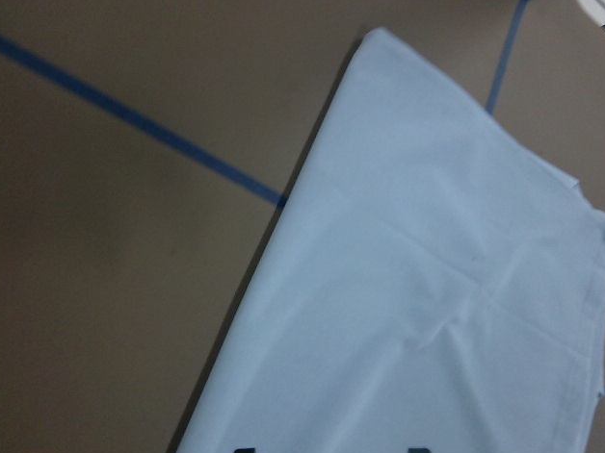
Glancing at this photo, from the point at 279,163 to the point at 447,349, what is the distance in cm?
19.9

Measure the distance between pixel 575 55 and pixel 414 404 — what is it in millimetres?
418

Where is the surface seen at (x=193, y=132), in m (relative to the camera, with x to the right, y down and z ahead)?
(-0.072, -0.062, 0.296)

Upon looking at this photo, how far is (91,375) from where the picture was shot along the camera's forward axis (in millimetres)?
250

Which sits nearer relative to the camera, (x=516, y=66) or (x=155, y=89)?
(x=155, y=89)

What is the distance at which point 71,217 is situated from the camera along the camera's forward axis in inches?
10.14

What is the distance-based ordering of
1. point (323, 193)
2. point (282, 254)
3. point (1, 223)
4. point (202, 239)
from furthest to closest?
1. point (323, 193)
2. point (282, 254)
3. point (202, 239)
4. point (1, 223)

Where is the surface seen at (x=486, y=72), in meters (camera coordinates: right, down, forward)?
(0.175, -0.146, 0.427)

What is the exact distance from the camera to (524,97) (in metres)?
0.445

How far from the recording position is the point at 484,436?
36.1 cm

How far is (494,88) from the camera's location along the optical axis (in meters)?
0.428

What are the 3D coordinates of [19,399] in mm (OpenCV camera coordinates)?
(-149, 92, 234)

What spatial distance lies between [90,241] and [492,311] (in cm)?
31.9

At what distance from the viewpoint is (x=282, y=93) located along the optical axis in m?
0.329

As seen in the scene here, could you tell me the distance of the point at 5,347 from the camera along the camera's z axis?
235 millimetres

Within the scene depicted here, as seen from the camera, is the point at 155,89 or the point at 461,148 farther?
the point at 461,148

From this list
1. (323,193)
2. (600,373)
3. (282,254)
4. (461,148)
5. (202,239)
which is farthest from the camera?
(600,373)

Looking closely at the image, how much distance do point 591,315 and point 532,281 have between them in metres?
0.086

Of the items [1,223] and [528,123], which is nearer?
[1,223]

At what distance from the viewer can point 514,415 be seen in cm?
37.8

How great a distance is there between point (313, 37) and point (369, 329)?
22.7cm

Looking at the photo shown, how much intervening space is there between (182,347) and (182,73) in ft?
0.585

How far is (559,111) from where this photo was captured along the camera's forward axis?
466 mm
